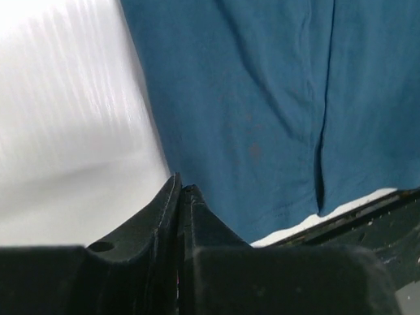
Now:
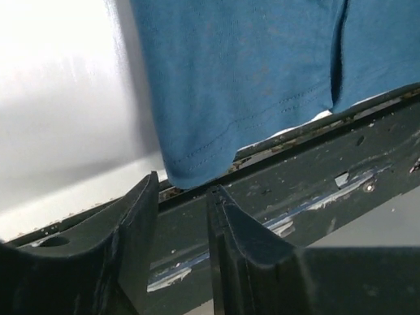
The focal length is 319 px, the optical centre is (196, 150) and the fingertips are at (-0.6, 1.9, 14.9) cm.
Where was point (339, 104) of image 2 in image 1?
[324, 209]
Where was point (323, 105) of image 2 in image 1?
[310, 211]
